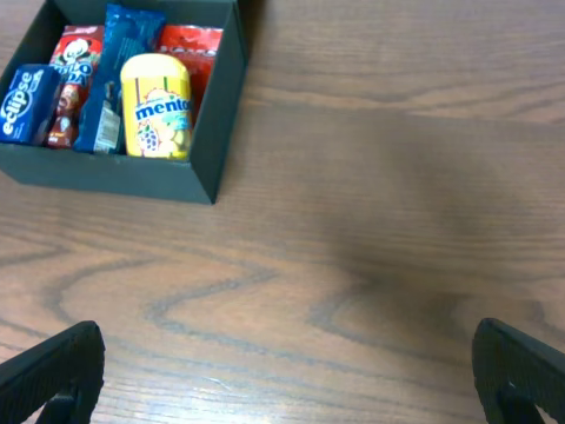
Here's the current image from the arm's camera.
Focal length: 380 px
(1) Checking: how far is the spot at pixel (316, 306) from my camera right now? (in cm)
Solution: 31.7 cm.
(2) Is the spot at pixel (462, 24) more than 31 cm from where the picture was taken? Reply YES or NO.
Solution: YES.
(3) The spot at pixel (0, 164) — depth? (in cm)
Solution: 33.8 cm.
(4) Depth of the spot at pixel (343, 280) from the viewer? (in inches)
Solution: 12.8 in.
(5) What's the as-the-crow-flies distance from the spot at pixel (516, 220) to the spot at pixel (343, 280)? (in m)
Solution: 0.164 m.
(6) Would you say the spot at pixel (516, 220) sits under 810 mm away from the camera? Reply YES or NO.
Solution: YES.
